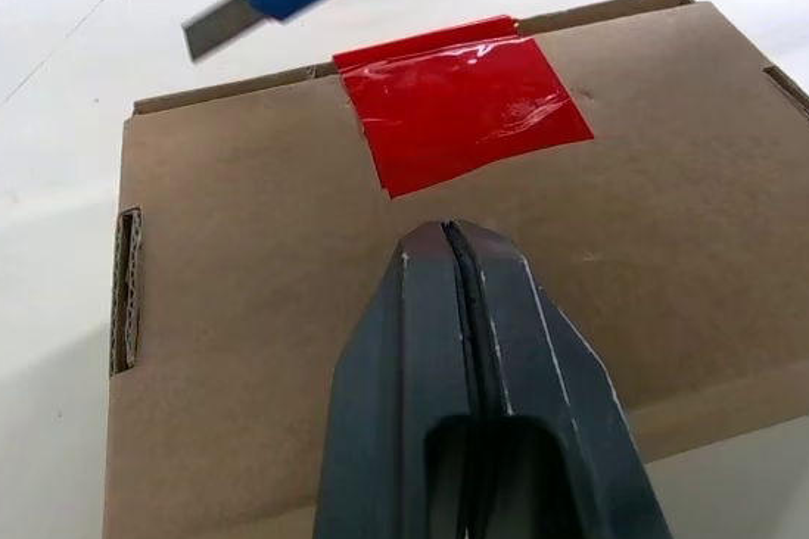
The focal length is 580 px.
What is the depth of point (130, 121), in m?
0.142
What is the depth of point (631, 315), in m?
0.099
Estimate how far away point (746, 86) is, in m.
0.134
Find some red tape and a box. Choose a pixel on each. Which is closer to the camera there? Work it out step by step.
Red tape: pixel (453, 100), depth ≈ 14.1 cm
Box: pixel (697, 236), depth ≈ 10.8 cm
Depths: 10.8 < 14.1
Closer: box
